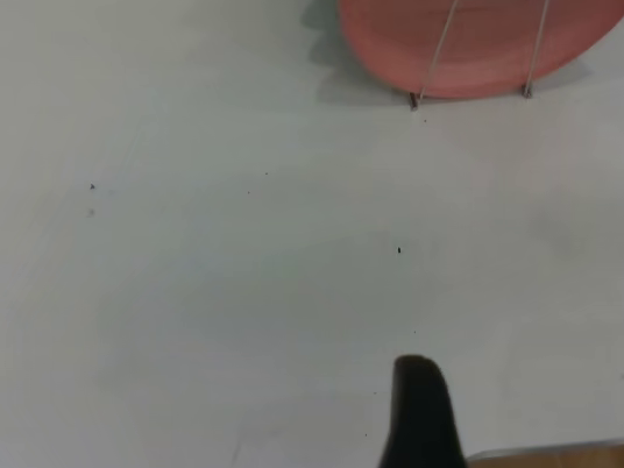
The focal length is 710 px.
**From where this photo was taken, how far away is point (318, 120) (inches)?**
20.5 in or so.

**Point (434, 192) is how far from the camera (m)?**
About 0.491 m from the camera.

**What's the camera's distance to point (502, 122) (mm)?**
That's 517 mm.

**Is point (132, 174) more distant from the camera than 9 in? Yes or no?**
yes

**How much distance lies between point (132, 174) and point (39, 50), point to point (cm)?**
Roughly 13.9 cm in a straight line.

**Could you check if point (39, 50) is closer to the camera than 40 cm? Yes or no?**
no

